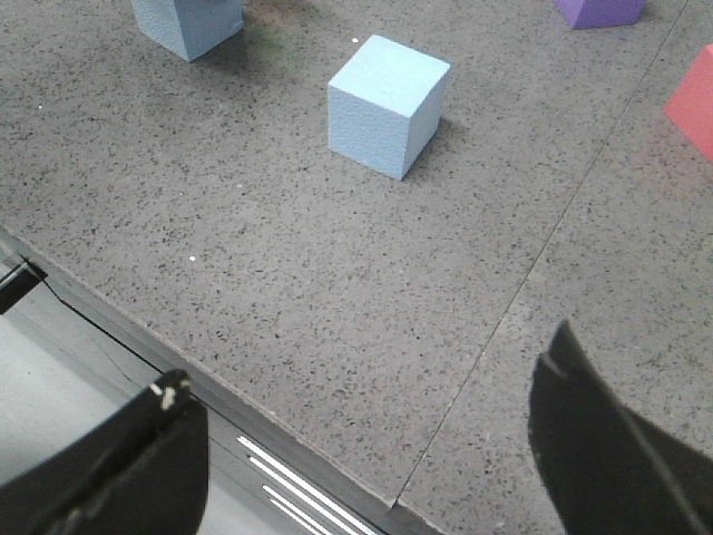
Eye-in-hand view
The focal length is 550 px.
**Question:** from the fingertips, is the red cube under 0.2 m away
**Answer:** no

